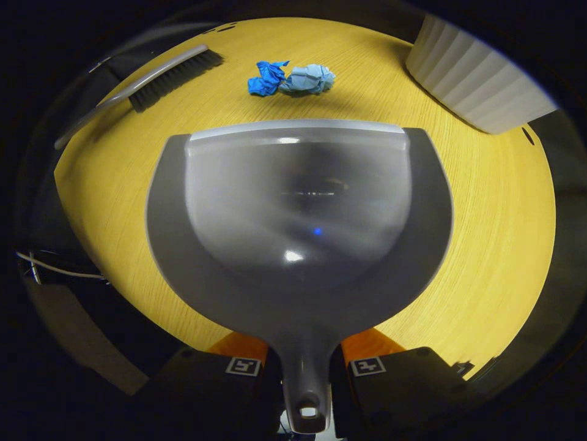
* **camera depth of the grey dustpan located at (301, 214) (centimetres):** 12.8
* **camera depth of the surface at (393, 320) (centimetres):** 12.3
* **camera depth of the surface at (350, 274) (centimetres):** 12.2
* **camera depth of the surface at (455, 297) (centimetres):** 11.9
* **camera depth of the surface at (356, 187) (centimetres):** 12.5
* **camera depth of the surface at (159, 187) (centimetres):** 10.6
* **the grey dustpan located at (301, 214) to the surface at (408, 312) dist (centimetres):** 12.5
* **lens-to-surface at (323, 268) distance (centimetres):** 12.5
